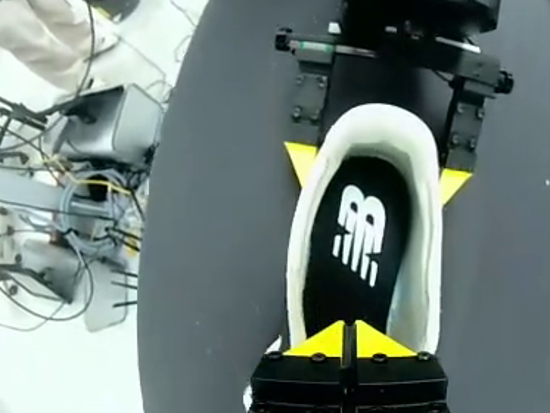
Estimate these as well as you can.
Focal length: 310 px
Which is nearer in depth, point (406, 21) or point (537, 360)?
point (406, 21)
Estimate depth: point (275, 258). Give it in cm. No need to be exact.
23
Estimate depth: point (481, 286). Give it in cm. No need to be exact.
19
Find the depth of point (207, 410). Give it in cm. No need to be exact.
23
